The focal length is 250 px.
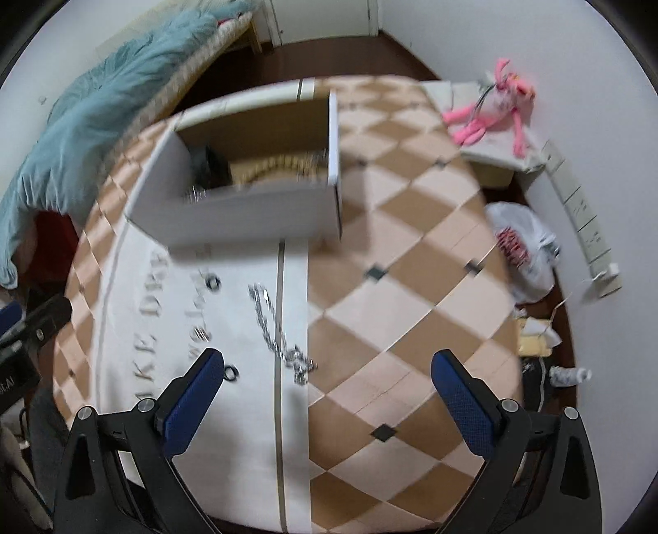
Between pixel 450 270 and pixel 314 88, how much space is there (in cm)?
33.1

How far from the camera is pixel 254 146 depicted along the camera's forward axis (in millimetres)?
238

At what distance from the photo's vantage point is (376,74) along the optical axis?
1.076 meters

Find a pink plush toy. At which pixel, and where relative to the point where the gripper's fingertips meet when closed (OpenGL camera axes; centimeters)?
(490,115), offset (48.7, 52.8, -39.4)

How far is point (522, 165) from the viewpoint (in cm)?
51.5

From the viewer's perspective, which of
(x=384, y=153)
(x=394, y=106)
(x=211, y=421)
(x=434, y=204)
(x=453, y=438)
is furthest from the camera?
(x=394, y=106)

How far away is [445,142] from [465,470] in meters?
0.322

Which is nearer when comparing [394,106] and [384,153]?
[384,153]

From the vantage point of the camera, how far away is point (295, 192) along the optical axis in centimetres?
14.9

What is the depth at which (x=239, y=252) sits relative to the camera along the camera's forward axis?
0.695 ft

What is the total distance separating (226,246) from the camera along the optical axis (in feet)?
0.708

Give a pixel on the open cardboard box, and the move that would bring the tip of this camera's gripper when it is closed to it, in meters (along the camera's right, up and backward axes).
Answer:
[251,222], offset (-0.058, 0.079, -0.052)

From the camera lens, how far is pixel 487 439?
0.181 feet

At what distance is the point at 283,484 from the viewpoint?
0.141 metres

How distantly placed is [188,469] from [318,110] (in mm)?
344

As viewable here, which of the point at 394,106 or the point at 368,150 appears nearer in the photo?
the point at 368,150

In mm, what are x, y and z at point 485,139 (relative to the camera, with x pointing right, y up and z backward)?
(470, 415, -561)

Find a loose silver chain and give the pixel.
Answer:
[268,337]

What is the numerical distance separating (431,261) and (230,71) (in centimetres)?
211.6

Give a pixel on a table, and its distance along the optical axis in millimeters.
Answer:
(411, 312), 178 millimeters

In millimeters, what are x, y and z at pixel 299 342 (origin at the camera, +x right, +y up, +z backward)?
(-20, -46, -180)
